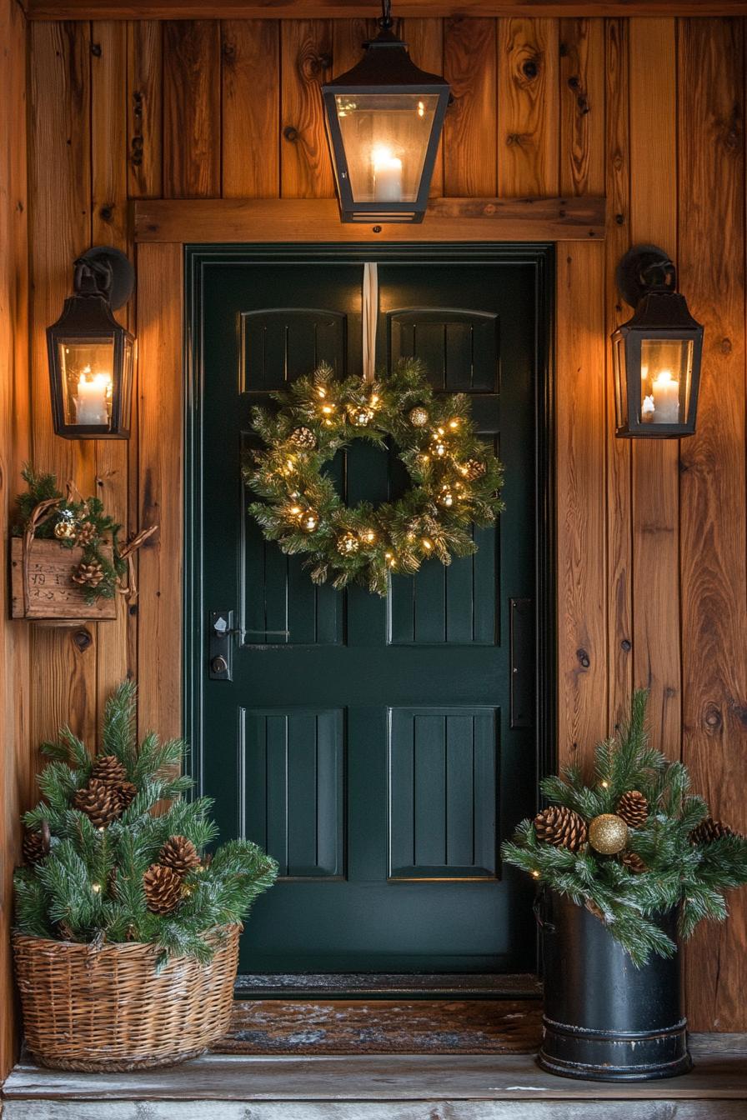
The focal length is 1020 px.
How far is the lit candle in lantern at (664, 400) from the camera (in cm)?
257.4
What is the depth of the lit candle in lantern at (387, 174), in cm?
214.3
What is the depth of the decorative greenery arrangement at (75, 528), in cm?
261.7
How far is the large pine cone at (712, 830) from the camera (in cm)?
256.6
